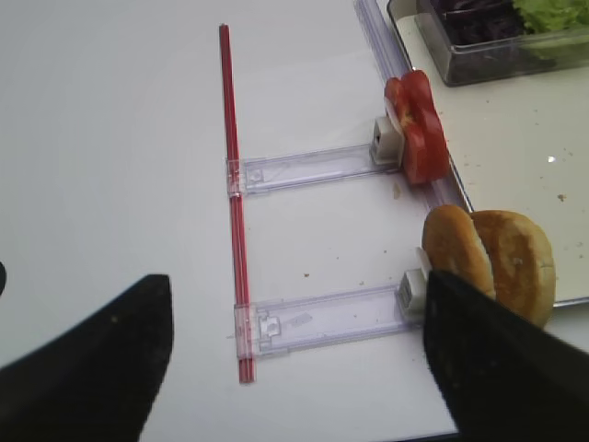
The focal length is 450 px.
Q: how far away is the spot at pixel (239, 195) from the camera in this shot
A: Approximately 39.7 centimetres
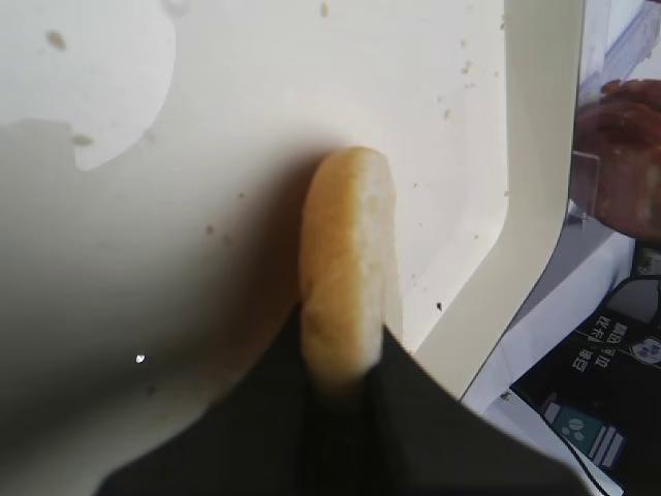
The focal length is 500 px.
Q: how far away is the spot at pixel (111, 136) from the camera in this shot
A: Approximately 8.9 centimetres
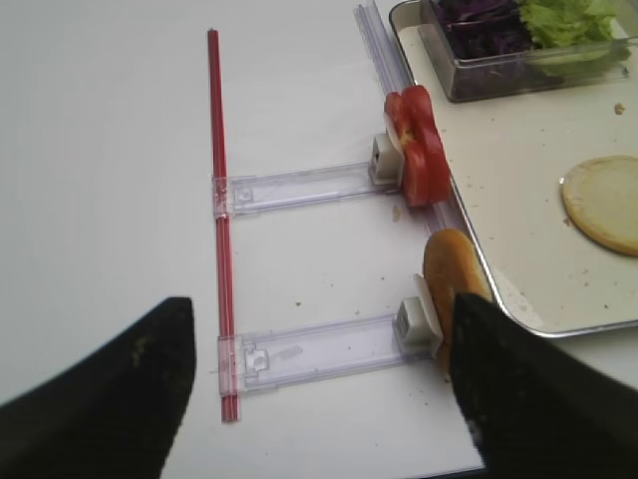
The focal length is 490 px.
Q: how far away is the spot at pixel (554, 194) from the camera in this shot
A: Approximately 39.4 centimetres
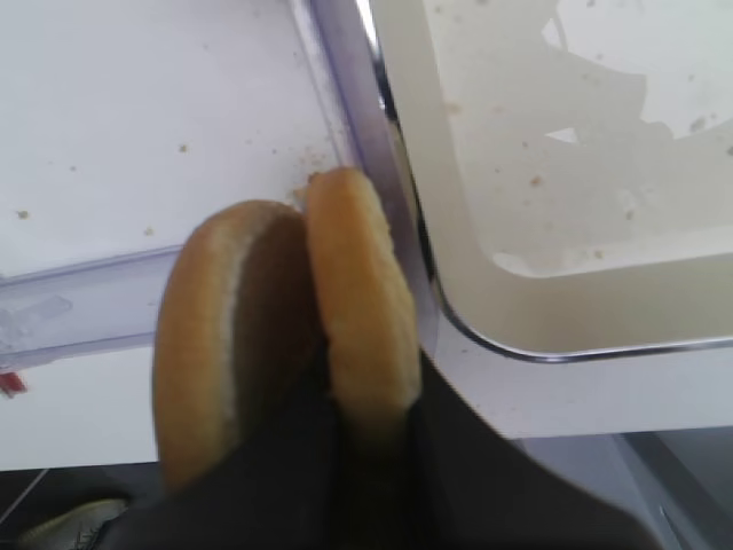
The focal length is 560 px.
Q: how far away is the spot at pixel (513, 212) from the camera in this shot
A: Approximately 15.4 centimetres
